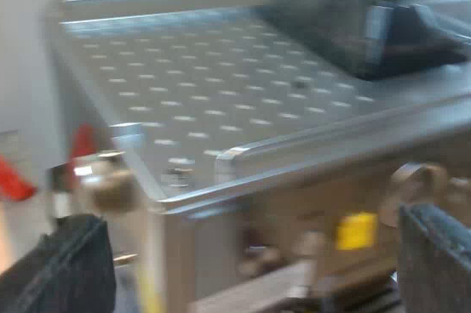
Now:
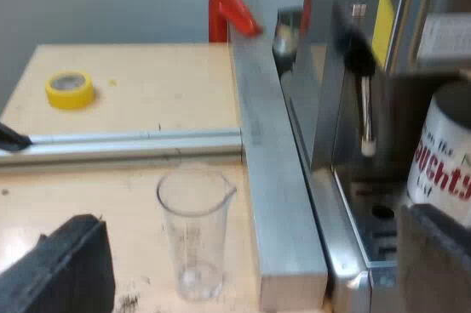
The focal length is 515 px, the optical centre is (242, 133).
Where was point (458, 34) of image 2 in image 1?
[228, 305]
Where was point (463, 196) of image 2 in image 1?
out of view
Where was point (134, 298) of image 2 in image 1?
out of view
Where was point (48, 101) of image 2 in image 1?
out of view
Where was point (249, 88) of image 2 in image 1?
hidden
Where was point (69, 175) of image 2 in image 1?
out of view
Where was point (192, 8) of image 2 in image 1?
out of view
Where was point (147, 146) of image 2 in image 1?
out of view
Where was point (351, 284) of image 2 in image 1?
out of view
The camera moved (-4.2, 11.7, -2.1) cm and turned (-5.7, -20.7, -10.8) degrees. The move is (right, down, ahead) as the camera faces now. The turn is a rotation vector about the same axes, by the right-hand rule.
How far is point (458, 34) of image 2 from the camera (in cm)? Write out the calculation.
Match in image 1: (228, 305)
Lens distortion: small
With the camera's turn undone = (228, 305) rotated by (5.7, 20.7, 10.8) degrees = (389, 268)
Disparity in y = 268 - 34 = 234 px
Pixels from centre = 268 - 133 = 135 px
Depth = (focal length * move down - pixels from centre * move ahead) / disparity = (515 * 11.7 - 135 * (-2.1)) / 234 = (6025.5 - (-283.5)) / 234 = 6309 / 234 = 27.0 cm
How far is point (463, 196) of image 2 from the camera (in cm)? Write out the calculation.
Match in image 1: out of view, so can't triangulate
Estimated depth ≈ 39.7 cm
